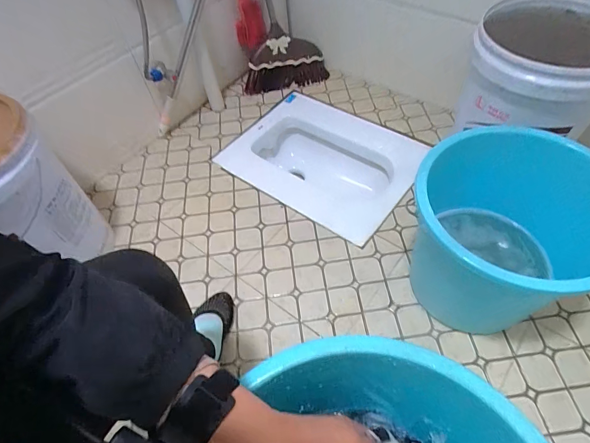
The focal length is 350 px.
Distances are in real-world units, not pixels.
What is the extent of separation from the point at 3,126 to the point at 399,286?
35.04 inches

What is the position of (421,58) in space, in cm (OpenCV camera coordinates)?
(43.6, -55.5, 123.5)

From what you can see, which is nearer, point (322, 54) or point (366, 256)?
point (366, 256)

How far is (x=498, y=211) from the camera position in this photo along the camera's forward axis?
738 millimetres

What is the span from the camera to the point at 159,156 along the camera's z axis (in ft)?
3.791

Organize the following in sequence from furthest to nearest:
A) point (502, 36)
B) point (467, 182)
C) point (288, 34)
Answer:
point (288, 34)
point (502, 36)
point (467, 182)

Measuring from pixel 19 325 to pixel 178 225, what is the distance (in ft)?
2.599

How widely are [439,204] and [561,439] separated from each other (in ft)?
1.625

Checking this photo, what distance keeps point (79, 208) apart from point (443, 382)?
84.3 cm

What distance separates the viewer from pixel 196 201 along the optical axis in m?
1.039

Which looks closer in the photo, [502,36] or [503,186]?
[503,186]

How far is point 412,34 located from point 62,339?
4.133ft

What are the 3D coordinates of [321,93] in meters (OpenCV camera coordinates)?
(0.102, -0.483, 1.370)

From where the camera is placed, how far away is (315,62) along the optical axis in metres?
1.361

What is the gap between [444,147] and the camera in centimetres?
65.5

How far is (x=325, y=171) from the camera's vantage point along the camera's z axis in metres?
1.247

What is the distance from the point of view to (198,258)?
93.0 cm

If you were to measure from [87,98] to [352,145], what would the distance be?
806mm

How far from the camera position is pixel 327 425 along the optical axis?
26.4cm

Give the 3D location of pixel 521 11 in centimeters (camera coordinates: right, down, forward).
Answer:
(50.0, -46.0, 79.7)

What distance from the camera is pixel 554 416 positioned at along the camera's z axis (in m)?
0.631

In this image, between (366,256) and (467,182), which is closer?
(467,182)

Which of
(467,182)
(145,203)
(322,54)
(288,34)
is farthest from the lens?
(322,54)
